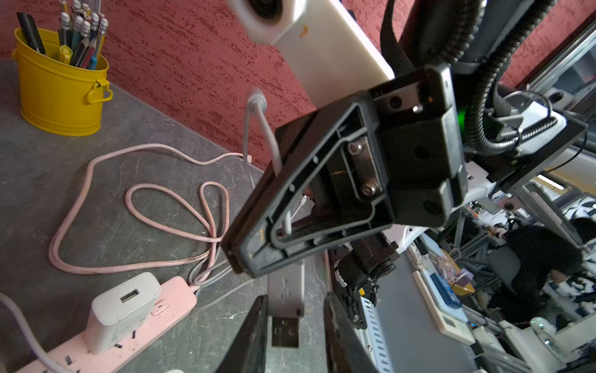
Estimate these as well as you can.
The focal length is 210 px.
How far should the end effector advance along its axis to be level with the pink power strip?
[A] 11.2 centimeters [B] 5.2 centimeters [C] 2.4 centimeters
[A] 11.2 centimeters
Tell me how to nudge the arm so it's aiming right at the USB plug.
0.5 centimeters left; 0.9 centimeters up
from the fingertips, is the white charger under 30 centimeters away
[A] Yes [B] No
[A] Yes
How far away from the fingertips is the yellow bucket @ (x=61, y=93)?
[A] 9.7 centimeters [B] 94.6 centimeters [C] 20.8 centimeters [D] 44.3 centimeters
[D] 44.3 centimeters
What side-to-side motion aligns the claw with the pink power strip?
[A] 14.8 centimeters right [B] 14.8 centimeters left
[B] 14.8 centimeters left
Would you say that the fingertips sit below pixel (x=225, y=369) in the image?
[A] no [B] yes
[A] no
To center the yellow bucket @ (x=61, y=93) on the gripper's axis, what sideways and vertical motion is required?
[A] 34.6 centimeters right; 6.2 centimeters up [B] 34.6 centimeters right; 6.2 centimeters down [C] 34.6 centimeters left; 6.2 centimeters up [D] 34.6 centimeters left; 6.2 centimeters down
[C] 34.6 centimeters left; 6.2 centimeters up
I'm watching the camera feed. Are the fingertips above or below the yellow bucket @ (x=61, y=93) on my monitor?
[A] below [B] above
[A] below
